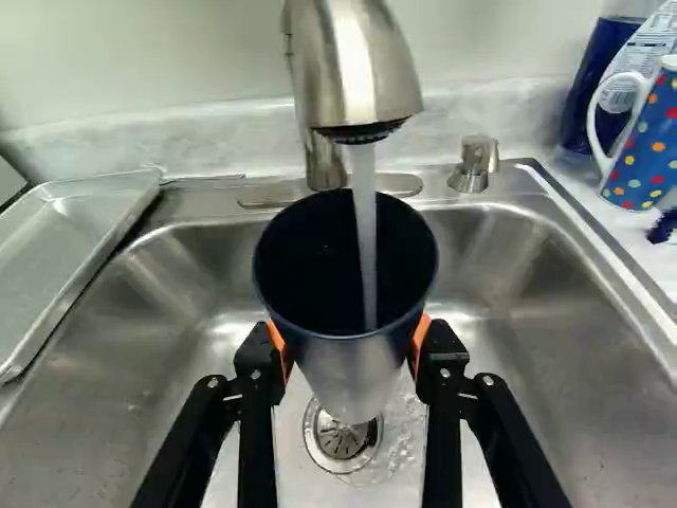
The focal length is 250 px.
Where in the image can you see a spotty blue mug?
(646, 148)

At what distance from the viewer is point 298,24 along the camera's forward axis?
4.11 inches

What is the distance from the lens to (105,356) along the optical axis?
27.7 cm

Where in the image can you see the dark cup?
[345,365]

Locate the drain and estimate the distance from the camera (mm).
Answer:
(341,437), 358 mm

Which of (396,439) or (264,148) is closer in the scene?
(396,439)

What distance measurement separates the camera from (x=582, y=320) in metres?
0.257

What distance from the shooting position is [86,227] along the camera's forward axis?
348 millimetres

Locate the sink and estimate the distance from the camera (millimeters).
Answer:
[570, 307], 270 millimeters

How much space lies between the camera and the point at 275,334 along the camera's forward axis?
14.6cm

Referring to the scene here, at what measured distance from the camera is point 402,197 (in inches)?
13.46

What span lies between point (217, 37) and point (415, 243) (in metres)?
0.387

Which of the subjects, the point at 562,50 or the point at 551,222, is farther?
the point at 562,50

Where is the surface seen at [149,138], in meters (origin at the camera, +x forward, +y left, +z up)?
(0.377, 0.302, 0.195)

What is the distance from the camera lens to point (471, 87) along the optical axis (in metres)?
0.346

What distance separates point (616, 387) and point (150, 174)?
2.039 ft

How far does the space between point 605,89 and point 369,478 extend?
0.543m

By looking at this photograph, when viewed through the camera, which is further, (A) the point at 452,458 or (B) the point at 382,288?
(B) the point at 382,288

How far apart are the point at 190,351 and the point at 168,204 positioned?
0.233 meters

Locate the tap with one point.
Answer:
(353,68)

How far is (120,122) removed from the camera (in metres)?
0.365

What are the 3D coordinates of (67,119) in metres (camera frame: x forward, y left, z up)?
(0.371, 0.435, 0.228)
